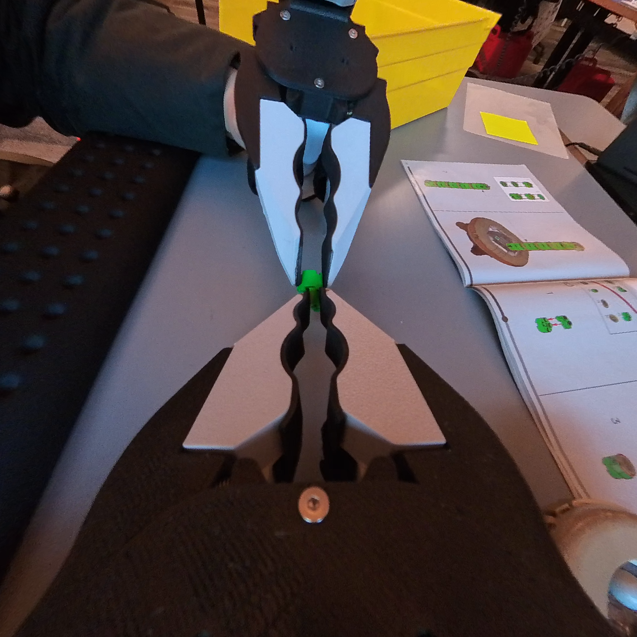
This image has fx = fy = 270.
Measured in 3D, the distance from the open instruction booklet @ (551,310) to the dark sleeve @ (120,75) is 39.5 cm.
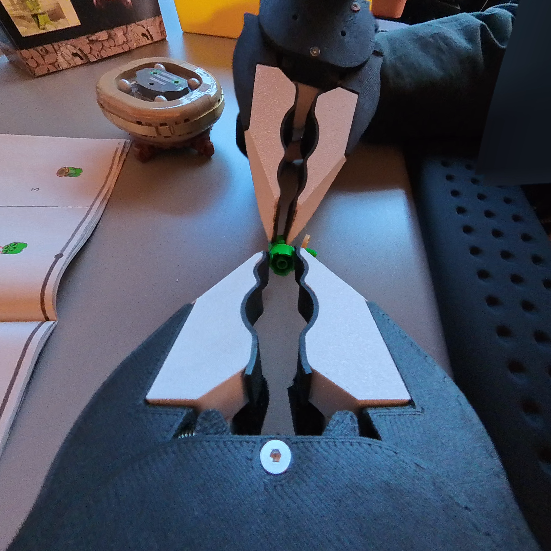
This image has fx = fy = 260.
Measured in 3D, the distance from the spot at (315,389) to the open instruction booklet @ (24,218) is 25.0 cm.
